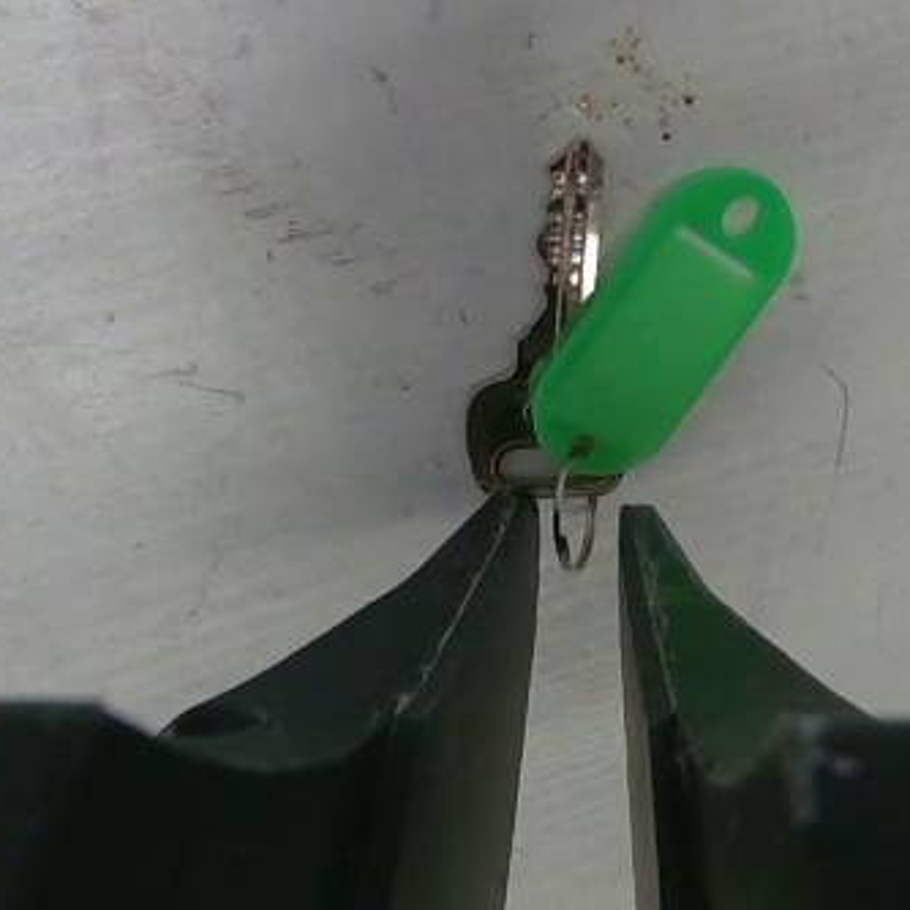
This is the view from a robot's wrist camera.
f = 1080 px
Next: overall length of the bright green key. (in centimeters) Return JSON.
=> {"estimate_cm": 4.9}
